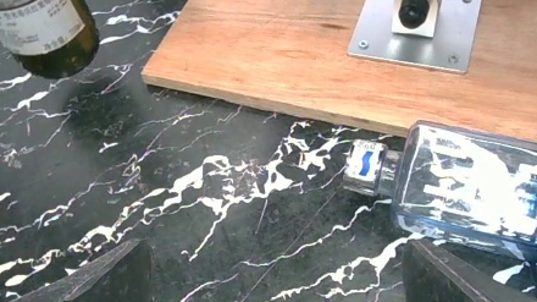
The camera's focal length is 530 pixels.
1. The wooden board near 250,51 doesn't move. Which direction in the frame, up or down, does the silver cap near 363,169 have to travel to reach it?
up
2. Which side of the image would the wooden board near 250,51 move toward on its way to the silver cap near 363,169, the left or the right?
right
